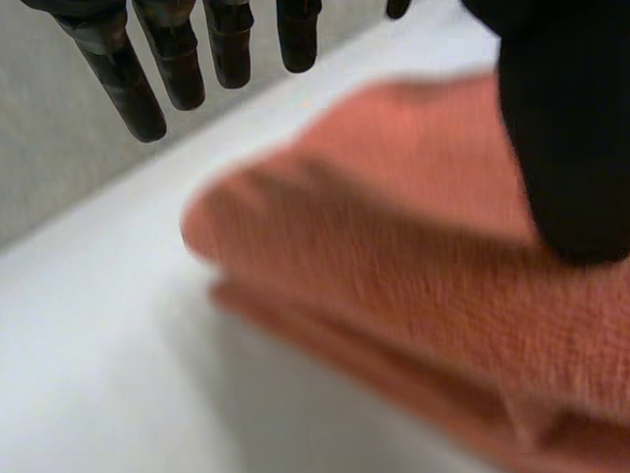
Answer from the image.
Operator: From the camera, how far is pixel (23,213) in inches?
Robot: 21
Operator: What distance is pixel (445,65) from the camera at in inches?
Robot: 16
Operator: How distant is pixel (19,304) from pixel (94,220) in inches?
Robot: 5
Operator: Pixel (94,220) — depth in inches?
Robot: 18
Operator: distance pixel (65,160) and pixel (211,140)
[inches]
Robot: 8
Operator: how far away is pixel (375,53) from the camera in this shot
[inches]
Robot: 22
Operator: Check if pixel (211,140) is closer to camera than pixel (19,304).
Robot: no
